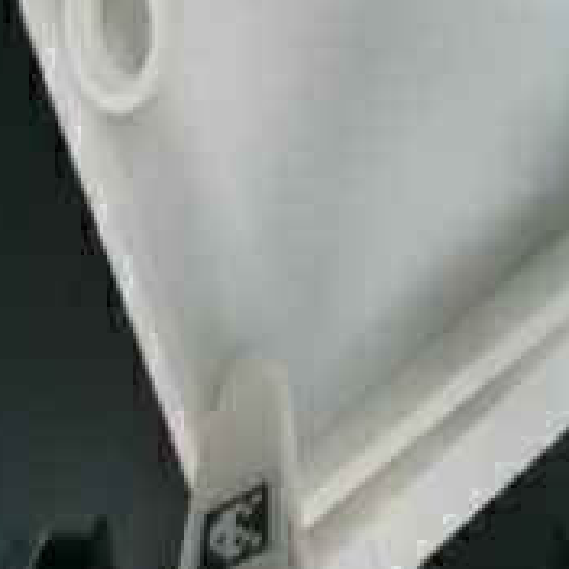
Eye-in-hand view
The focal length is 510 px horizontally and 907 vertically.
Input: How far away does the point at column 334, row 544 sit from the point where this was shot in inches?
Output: 8.1 inches, roughly.
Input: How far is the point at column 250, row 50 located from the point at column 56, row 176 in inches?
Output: Looks like 3.2 inches.
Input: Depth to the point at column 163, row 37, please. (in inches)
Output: The point at column 163, row 37 sits about 6.6 inches away.
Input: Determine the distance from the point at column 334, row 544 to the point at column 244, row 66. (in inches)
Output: Close to 4.4 inches.
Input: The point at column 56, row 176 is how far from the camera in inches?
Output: 8.0 inches, roughly.
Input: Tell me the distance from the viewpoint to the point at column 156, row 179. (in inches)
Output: 7.9 inches or so.
